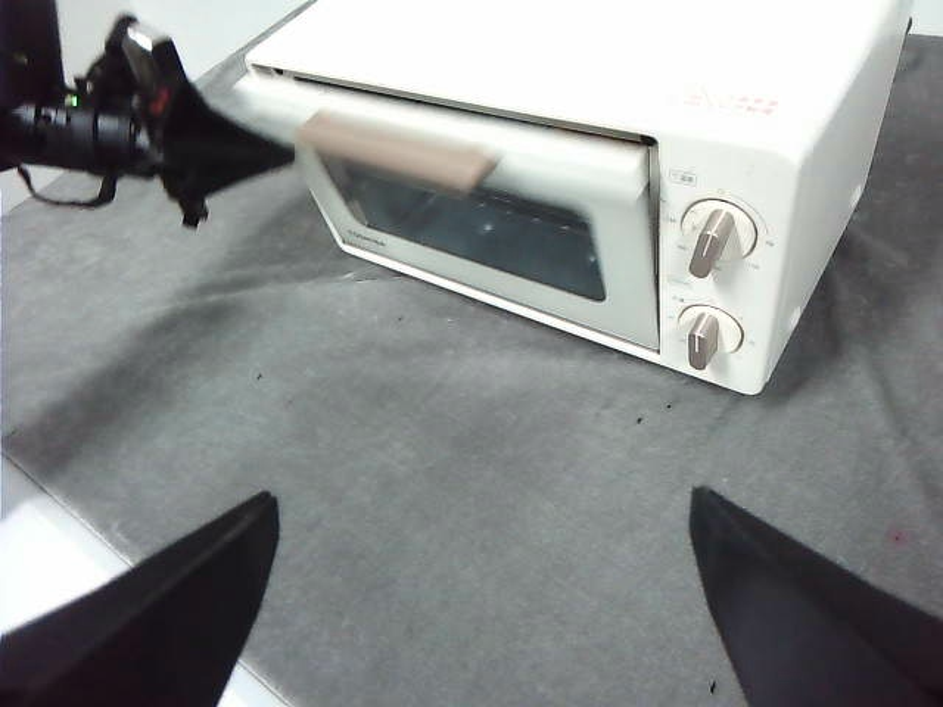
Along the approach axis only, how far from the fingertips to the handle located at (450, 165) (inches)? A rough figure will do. ~11in
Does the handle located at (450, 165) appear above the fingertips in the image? yes
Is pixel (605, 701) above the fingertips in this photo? no
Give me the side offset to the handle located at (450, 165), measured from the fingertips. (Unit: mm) left 19mm
